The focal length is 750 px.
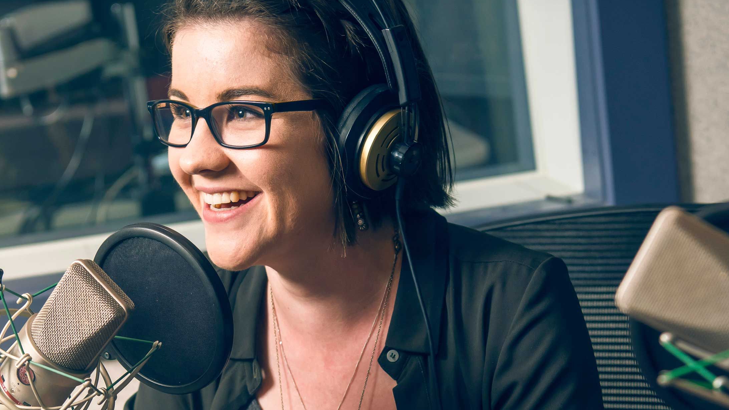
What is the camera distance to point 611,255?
966 mm

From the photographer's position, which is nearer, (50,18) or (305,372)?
(305,372)

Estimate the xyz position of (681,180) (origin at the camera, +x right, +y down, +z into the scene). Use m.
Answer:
(0.65, -0.05, 1.58)

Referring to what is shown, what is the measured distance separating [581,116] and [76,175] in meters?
1.32

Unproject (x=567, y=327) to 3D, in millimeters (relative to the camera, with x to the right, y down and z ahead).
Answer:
(232, 140, 870)

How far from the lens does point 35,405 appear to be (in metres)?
0.59

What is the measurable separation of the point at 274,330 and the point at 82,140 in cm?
133

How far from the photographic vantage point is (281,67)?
0.86 metres

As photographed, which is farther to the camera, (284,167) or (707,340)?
(284,167)

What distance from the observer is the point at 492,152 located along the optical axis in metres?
1.86

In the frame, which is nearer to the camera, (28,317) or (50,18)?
(28,317)

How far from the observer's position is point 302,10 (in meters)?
0.89

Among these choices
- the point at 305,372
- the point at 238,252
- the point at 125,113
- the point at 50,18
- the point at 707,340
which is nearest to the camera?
the point at 707,340

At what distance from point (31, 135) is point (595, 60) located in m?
1.61

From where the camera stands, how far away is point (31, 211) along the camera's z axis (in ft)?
5.94

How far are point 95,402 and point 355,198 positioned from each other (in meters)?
0.71

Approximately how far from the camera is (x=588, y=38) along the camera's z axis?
155cm

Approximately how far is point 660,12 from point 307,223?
0.97 meters

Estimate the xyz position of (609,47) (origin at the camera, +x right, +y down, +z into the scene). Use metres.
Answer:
(0.48, -0.31, 1.51)

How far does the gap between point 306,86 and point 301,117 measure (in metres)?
0.04

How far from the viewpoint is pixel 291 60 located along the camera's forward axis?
861mm

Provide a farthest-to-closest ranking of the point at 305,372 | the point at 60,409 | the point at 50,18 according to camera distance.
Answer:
the point at 50,18 → the point at 305,372 → the point at 60,409

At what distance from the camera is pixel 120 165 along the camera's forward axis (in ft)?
6.52
